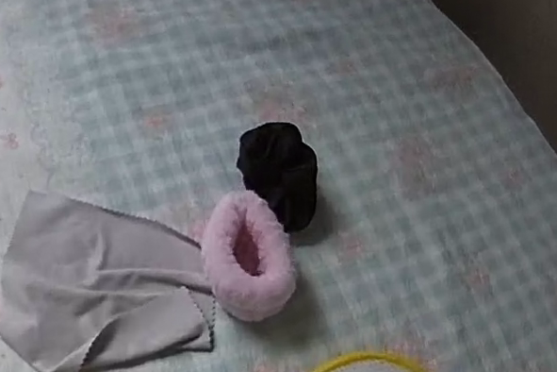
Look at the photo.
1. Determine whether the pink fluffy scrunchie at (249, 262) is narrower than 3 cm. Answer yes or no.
no
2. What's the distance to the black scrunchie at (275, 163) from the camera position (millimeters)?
374 mm
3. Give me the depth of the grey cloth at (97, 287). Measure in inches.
14.4 in
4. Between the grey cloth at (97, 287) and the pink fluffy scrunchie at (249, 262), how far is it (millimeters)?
99 mm
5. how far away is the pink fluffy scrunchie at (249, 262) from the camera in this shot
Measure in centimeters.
35.2 cm
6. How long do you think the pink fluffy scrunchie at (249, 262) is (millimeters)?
78 mm
